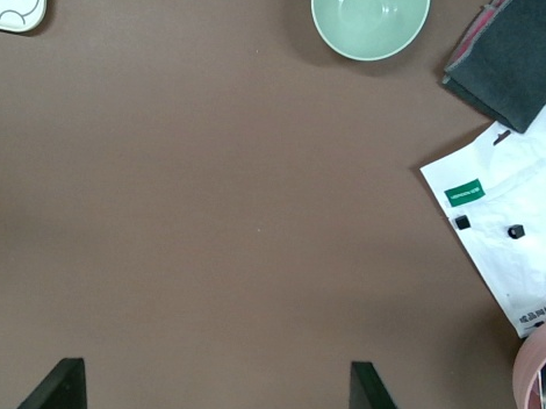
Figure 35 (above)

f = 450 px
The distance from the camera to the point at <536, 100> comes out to 52.0 centimetres.
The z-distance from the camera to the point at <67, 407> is 13.1 centimetres.
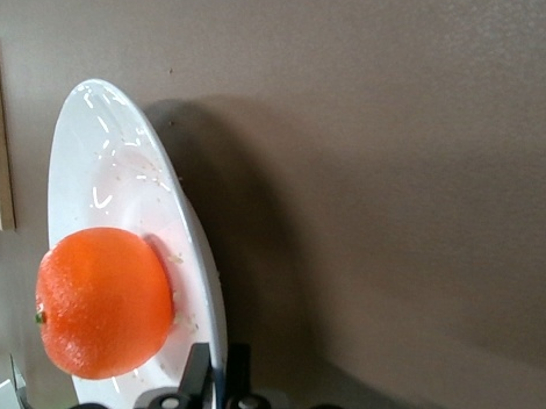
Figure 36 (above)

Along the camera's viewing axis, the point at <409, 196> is 13.0 centimetres out.
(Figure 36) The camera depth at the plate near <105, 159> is 23.1 centimetres.
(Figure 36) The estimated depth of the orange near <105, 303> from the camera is 18.4 centimetres.
